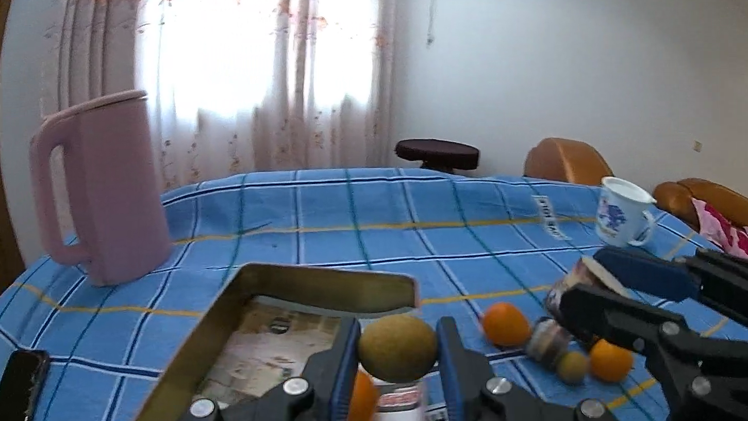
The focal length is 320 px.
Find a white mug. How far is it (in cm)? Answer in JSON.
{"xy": [621, 216], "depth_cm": 41.3}
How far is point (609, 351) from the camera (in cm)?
19.6
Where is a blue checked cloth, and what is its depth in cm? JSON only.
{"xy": [407, 213], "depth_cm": 43.3}
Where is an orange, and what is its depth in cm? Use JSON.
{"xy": [363, 403], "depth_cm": 15.7}
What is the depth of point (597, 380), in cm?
20.1
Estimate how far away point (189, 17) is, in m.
0.663
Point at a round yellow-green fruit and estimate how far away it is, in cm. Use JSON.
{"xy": [398, 351], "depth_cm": 10.2}
